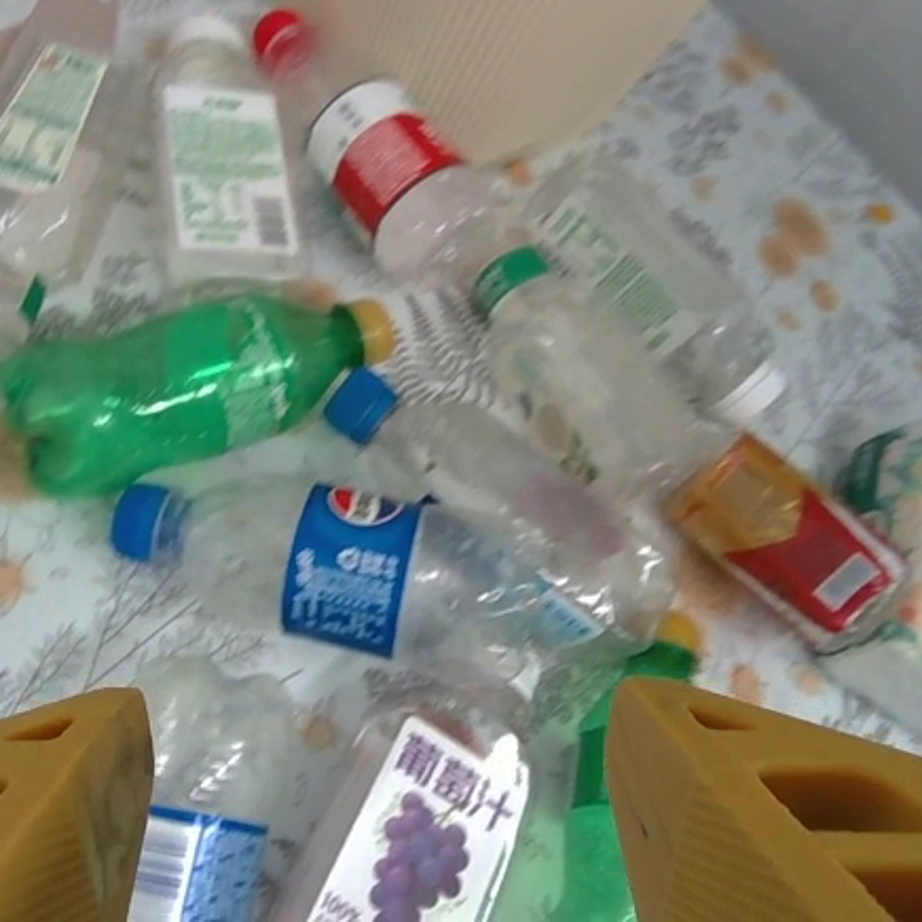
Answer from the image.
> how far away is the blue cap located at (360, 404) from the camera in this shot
13.7 inches
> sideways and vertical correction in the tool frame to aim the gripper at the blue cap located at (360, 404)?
0.2 inches left, 2.9 inches down
